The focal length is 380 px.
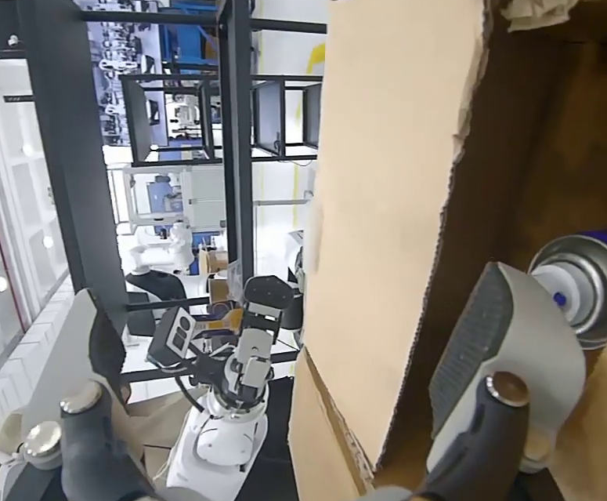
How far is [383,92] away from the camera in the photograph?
14.1 centimetres

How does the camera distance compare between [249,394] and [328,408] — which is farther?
[249,394]

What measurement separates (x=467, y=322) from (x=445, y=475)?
40 millimetres

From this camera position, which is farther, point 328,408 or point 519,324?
point 328,408

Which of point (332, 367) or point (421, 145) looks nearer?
point (421, 145)

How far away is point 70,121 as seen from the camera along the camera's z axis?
649 millimetres

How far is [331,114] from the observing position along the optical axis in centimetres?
19.2

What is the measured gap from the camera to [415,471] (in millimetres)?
207

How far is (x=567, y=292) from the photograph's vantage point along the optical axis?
0.482 feet

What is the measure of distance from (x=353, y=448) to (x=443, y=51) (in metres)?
0.21

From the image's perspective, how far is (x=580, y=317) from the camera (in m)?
0.14

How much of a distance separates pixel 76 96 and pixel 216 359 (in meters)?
0.56

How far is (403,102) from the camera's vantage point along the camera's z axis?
0.13m

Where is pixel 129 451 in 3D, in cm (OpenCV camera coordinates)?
(-3.4, 3.9, 7.2)

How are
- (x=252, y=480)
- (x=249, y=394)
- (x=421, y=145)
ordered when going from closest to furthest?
(x=421, y=145)
(x=249, y=394)
(x=252, y=480)

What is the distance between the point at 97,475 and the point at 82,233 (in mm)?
710

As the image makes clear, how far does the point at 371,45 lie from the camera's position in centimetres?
14.6

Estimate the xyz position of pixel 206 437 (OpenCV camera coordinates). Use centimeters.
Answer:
(-13.1, 25.4, 49.9)

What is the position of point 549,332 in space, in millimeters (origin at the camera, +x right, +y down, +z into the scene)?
(53, 19, 80)

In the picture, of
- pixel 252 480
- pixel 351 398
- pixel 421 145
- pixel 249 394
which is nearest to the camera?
pixel 421 145

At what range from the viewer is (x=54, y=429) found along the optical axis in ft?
0.25

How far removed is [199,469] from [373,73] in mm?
547

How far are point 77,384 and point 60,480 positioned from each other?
18 mm
